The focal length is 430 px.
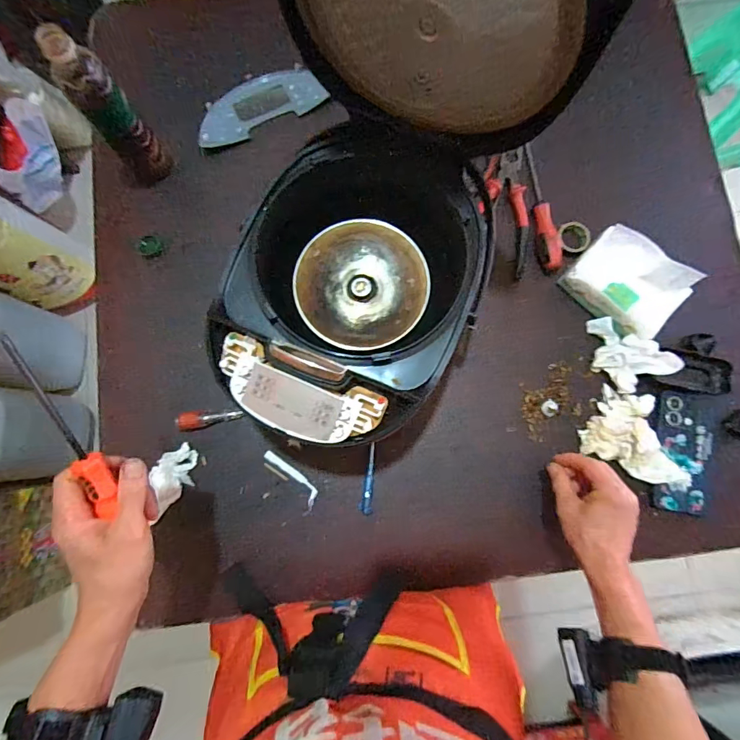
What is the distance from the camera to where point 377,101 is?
1.467 ft

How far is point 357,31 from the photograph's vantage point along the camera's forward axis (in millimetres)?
382

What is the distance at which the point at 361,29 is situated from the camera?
1.241 ft

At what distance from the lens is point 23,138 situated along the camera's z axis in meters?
1.229

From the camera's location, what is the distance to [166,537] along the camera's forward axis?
57.4 cm

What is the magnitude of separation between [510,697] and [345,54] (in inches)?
25.54

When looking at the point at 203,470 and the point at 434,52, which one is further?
the point at 203,470

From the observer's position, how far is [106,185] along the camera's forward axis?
2.021ft

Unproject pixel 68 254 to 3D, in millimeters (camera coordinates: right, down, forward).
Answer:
(-860, -330, 1226)

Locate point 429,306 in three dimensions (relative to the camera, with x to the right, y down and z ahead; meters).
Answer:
(0.076, -0.082, 0.552)

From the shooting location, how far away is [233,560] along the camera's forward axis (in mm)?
579

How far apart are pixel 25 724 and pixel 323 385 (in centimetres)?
33.6

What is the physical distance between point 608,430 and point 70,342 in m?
1.432

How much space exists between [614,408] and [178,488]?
602 mm

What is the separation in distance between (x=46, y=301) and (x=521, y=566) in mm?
1372

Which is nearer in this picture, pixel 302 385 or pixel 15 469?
pixel 302 385

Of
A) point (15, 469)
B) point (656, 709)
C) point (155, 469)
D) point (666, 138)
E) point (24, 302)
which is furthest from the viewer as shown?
point (24, 302)

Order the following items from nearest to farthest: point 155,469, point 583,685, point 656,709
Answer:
point 656,709, point 583,685, point 155,469

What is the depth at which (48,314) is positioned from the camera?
1.236 metres

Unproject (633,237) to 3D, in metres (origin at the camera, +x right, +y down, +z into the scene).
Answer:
(0.339, -0.170, 0.553)

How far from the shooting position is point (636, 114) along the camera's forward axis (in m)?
0.750

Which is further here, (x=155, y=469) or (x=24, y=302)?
(x=24, y=302)

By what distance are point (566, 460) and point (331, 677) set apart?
0.352 metres
